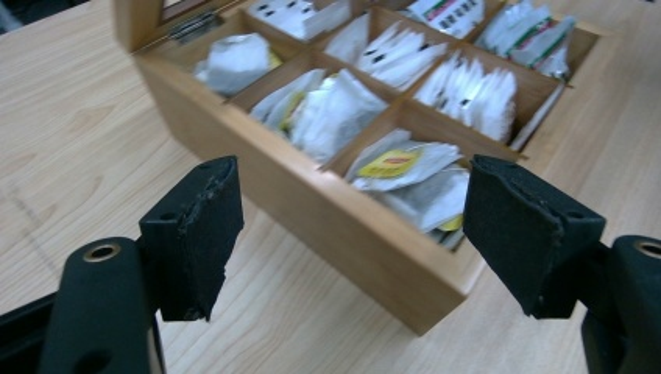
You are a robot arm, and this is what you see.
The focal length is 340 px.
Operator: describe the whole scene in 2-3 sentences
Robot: A wrist-camera view looks down at an open, divided wooden box on a pale wood-grain tabletop. Its compartments hold white packets that look like tea bags, some with yellow or green markings. Two dark gripper fingers come in from the left and right, and nothing is held between them.
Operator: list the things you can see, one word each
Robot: box, packets, table, gripper, hinge
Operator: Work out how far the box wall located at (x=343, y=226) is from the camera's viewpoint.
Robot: 0.159 m
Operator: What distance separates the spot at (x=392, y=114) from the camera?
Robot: 0.189 m
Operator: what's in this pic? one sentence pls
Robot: An open wooden box with compartments full of small white packets sits on a light wood-grain surface, with two dark gripper fingers in front of it.
